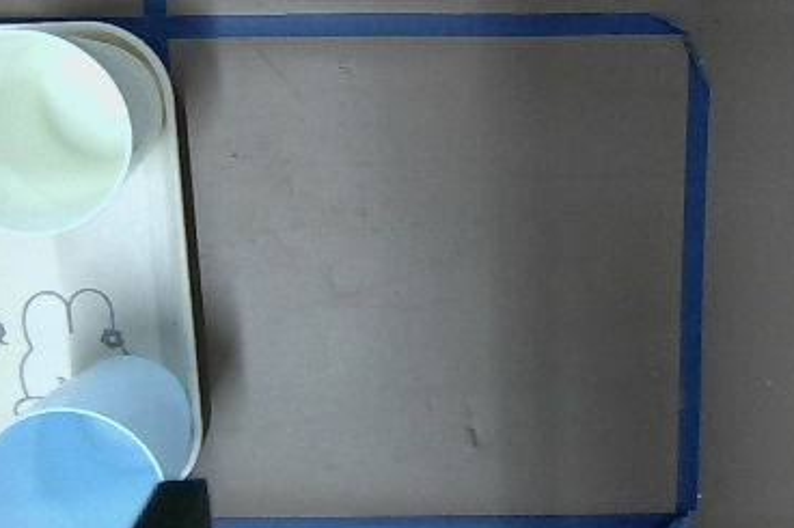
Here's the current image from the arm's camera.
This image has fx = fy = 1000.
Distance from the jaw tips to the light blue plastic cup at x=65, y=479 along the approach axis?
26.8cm.
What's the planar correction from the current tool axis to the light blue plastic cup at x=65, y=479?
18.3cm left, then 12.4cm down.
